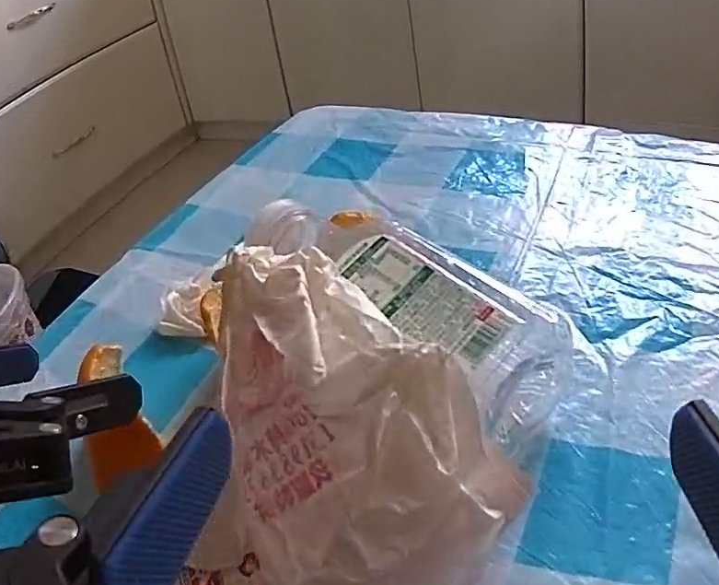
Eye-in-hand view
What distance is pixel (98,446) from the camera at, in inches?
Approximately 8 inches.
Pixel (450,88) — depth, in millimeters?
Approximately 1143 millimeters.
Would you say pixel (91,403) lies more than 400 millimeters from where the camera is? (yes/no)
No.
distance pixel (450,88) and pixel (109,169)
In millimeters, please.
Approximately 875 millimeters.
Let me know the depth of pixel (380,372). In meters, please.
Approximately 0.16 meters.
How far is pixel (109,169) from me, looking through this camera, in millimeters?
Approximately 1340 millimeters.
